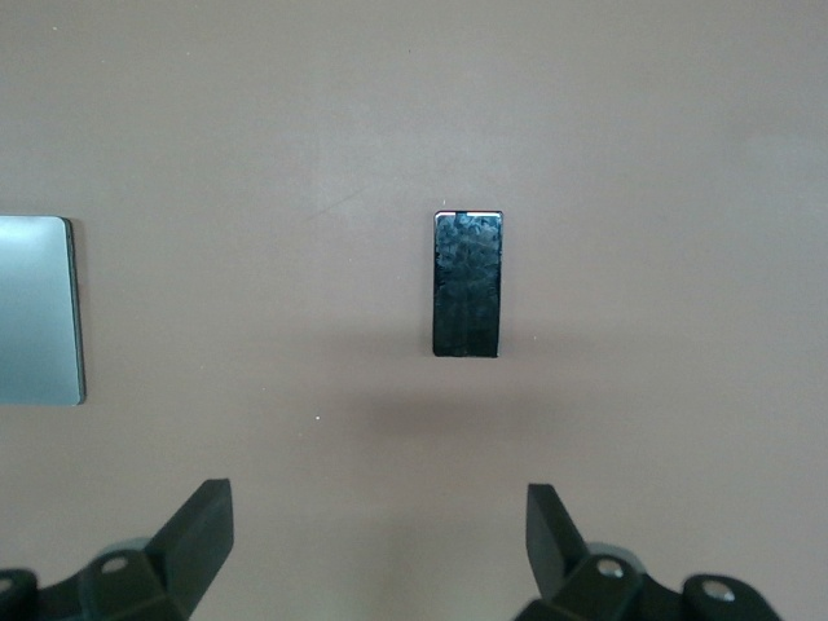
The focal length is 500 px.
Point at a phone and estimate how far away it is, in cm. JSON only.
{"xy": [467, 236], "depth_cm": 53.1}
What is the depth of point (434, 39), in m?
0.507
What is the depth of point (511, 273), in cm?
54.1
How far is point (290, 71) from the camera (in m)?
0.515
